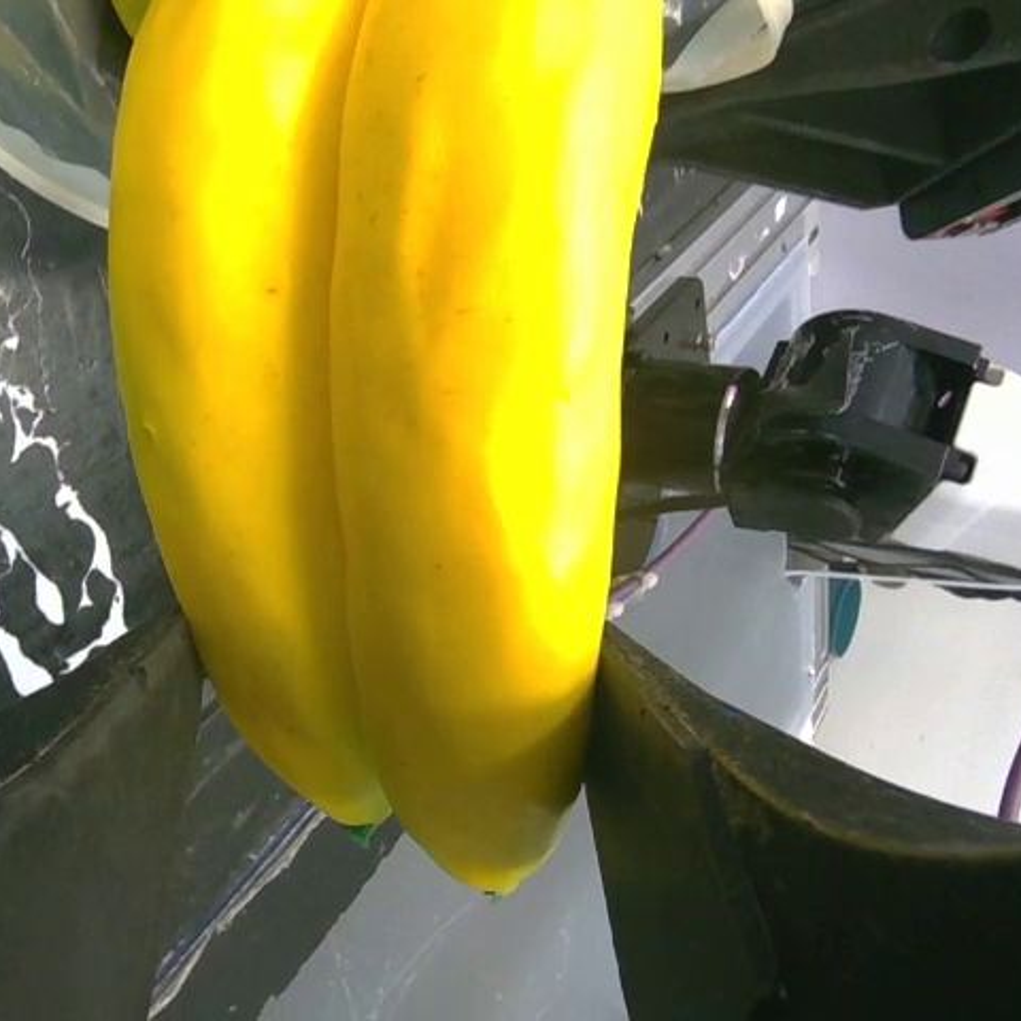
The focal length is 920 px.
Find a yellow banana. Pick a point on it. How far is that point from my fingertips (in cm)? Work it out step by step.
Where the fingertips would meet: at (385, 629), depth ~ 14.9 cm
Yellow banana: at (500, 86), depth ~ 9.5 cm
Forward = object depth - fingertip depth = 9.5 - 14.9 = -5.4 cm
Right of the fingertips ~ 1.3 cm
Down from the fingertips ~ -6.3 cm
Distance = sqrt(forward**2 + right**2 + down**2) = sqrt((-5.4)**2 + 1.3**2 + (-6.3)**2) = 8.4 cm
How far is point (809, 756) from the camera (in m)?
0.088
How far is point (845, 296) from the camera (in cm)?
66.3
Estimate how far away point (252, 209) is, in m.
0.108
